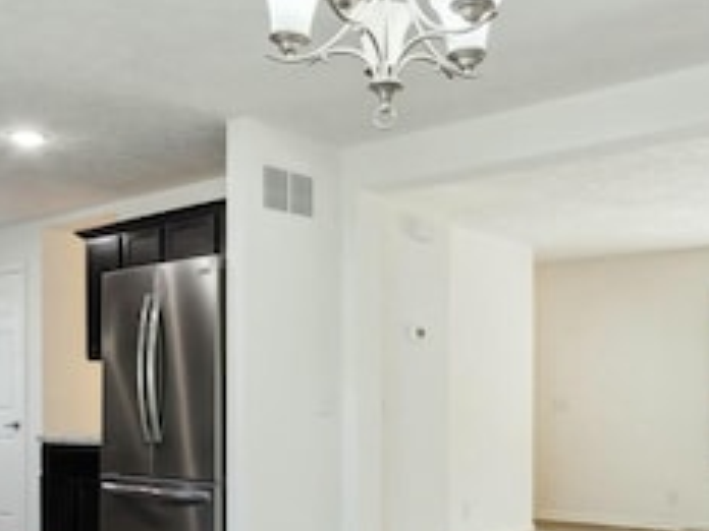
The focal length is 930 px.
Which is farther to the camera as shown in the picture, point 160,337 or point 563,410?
point 563,410

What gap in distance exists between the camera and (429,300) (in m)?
5.79

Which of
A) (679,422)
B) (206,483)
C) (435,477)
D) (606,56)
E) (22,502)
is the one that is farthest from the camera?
(679,422)

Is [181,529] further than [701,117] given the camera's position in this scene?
Yes

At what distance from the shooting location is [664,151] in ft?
17.2

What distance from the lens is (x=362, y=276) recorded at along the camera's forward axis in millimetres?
5089

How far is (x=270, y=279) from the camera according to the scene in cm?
469

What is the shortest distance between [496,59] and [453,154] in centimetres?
93

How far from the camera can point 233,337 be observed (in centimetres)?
455

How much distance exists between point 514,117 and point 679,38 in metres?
1.03

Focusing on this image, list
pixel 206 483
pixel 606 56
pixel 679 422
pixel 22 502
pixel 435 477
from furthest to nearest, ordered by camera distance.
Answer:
pixel 679 422
pixel 22 502
pixel 435 477
pixel 206 483
pixel 606 56

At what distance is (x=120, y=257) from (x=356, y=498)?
2014mm

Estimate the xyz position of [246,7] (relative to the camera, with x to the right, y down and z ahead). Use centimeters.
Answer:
(-38, -88, 341)

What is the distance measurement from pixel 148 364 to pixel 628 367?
5302mm

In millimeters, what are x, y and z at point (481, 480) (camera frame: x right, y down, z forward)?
(1045, 1788, 7462)

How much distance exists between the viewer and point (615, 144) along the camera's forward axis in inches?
166

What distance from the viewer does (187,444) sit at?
15.3 feet

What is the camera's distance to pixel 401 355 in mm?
5471

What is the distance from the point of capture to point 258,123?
4.73 meters

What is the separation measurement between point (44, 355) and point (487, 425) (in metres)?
3.57

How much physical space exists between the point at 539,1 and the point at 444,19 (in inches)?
31.7

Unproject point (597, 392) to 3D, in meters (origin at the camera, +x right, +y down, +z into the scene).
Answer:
(2.35, 1.25, 8.85)
